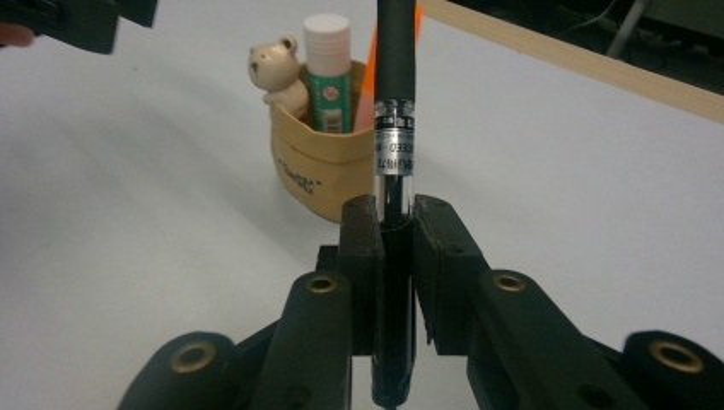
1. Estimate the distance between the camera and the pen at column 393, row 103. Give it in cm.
8.3 cm
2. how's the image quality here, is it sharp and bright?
not really, it's a bit dim and soft with some grain.
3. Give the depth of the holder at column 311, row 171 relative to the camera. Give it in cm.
20.9 cm
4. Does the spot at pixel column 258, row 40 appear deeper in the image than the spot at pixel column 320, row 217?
yes
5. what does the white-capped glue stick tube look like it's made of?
plastic
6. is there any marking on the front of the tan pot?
yeah, some small dark scribbly lettering
